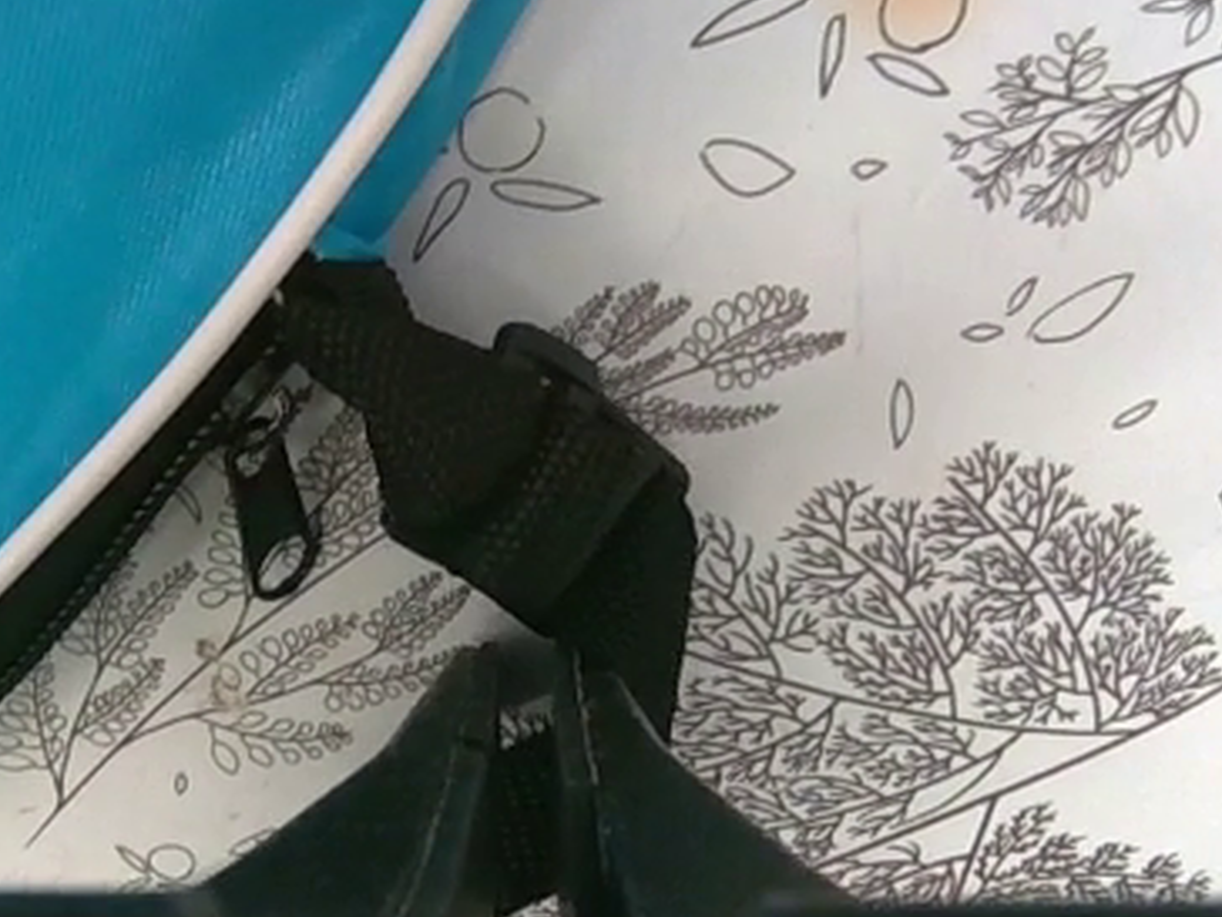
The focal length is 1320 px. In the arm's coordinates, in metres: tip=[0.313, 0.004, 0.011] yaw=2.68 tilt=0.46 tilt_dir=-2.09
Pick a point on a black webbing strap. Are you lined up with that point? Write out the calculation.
Black webbing strap: at (505, 475)
Where the gripper would land: (525, 674)
Error right in the picture ≈ -0.002 m
Error up in the picture ≈ 0.029 m
Picture right, in the arm's axes = (cos(yaw), sin(yaw)) = (cos(2.68), sin(2.68)) = (-0.895, 0.445)
Picture up, in the arm's axes = (-sin(yaw), cos(yaw)) = (-0.445, -0.895)
Move = error right * picture right + error up * picture up = -0.002 * (-0.895, 0.445) + 0.029 * (-0.445, -0.895) = (-0.011, -0.027) m
Goal = tip + move = (0.313, 0.004) + (-0.011, -0.027) = (0.302, -0.023) m
Length of the move = sqrt((-0.011)^2 + (-0.027)^2) = 0.029 m
Lined up (within 0.02 m)? 0.029 >= 0.02, so no
